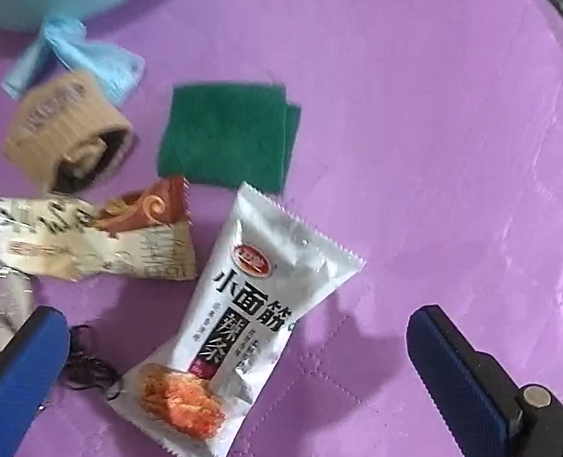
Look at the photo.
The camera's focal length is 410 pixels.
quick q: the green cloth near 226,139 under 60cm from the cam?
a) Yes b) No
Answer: a
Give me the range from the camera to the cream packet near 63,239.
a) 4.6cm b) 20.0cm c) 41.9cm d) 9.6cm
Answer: b
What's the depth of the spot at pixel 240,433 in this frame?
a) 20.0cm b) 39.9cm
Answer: a
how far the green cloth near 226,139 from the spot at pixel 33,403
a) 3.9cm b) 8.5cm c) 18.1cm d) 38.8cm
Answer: c
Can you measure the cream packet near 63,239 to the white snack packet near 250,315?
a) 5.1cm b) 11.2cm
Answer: b
